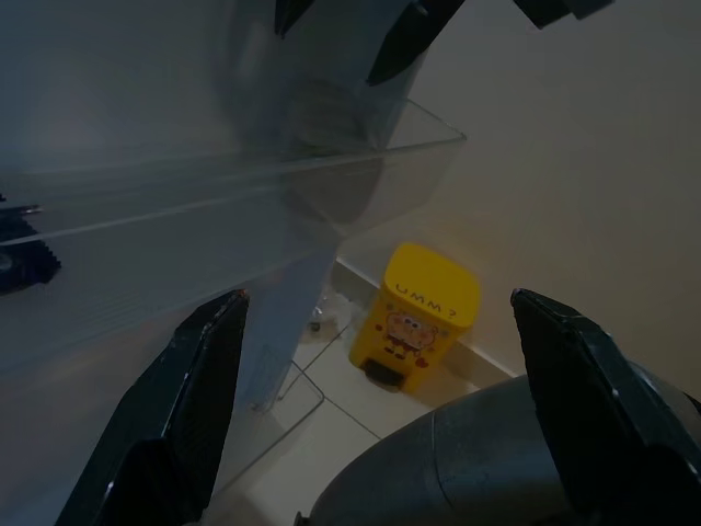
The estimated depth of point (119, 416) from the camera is 3 inches.
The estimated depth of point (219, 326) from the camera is 4 inches.
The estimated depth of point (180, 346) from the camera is 3 inches.
